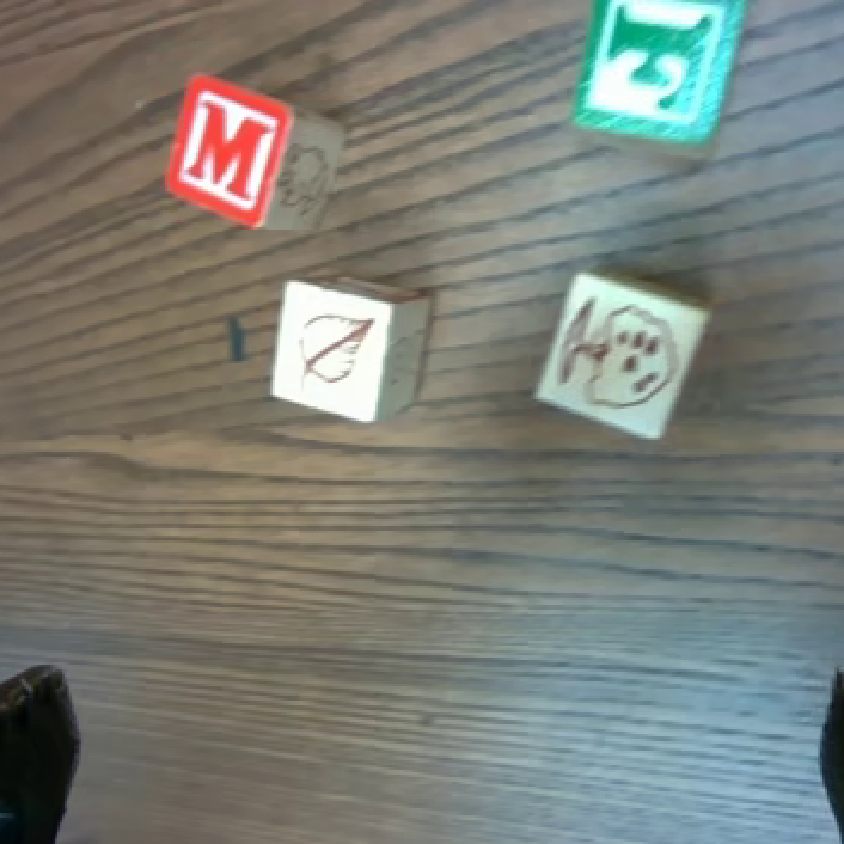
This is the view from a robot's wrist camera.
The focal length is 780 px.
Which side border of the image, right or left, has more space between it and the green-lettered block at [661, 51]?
Left
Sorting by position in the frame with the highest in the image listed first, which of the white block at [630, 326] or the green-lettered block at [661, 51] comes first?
The green-lettered block
